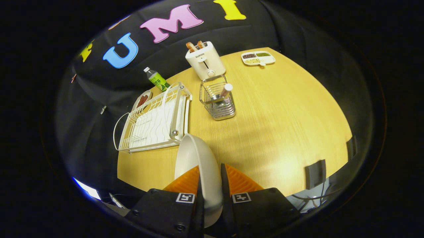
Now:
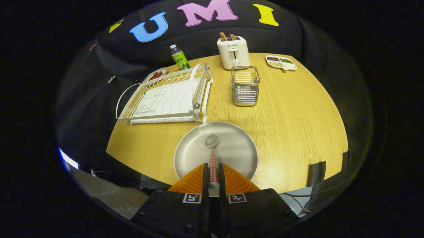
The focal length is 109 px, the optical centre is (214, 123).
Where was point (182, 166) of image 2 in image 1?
hidden
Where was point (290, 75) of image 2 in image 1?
[270, 70]
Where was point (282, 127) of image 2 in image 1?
[267, 133]
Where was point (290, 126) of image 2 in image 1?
[276, 130]
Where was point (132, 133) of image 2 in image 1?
[134, 160]
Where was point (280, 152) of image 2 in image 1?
[268, 161]
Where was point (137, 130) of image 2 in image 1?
[138, 157]
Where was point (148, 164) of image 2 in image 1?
[154, 186]
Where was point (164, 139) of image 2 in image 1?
[160, 162]
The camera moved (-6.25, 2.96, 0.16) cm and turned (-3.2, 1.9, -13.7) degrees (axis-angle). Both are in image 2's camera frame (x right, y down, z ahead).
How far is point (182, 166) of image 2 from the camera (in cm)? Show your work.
Match in image 1: hidden, so can't triangulate
Depth by eye ~ 23.2 cm
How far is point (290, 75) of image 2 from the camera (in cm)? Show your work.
Match in image 1: (270, 70)
Lens distortion: too large to triangulate
Depth by eye ~ 31.7 cm
